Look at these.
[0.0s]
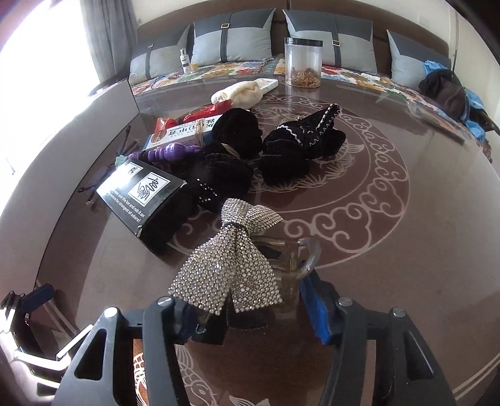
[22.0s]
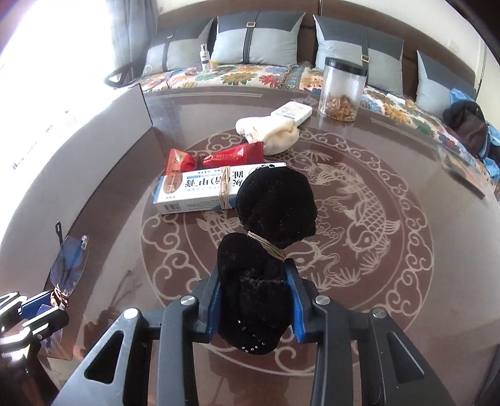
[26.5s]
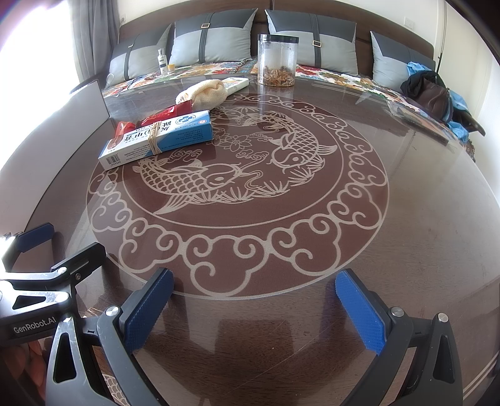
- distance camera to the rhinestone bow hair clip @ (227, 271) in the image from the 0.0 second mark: 8.8 centimeters
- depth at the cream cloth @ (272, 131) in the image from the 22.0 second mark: 20.6 centimeters
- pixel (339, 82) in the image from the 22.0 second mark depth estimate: 26.5 centimeters
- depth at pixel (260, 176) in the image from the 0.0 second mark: 18.4 centimeters
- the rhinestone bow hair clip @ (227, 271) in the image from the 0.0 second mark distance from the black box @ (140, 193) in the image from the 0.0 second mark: 10.3 centimeters
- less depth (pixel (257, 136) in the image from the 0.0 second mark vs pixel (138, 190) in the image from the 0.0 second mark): pixel (138, 190) in the image from the 0.0 second mark
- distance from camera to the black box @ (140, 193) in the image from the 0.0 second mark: 13.6 centimeters
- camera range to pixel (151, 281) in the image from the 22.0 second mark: 15.5 centimeters
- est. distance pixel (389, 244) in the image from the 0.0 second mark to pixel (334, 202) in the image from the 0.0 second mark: 6.3 centimeters
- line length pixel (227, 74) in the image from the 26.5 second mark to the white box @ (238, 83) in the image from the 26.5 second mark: 17.6 centimeters
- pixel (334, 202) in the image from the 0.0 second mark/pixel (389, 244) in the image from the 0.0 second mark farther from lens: pixel (334, 202) in the image from the 0.0 second mark
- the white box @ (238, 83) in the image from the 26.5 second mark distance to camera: 30.0 centimeters
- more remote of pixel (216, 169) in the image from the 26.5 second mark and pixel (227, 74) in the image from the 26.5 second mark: pixel (227, 74) in the image from the 26.5 second mark
